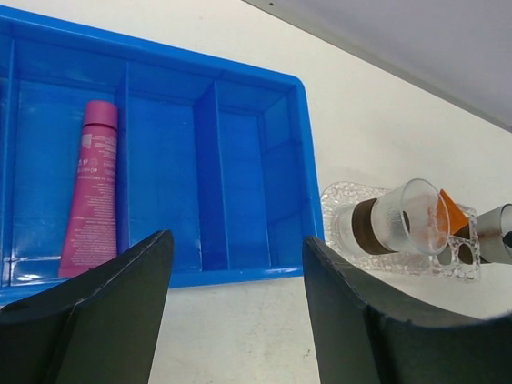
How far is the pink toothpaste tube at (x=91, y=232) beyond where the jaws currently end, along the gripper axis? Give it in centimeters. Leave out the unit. 8.3
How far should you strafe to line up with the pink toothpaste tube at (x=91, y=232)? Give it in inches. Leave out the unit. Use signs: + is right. -5.0
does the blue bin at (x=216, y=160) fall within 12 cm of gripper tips No
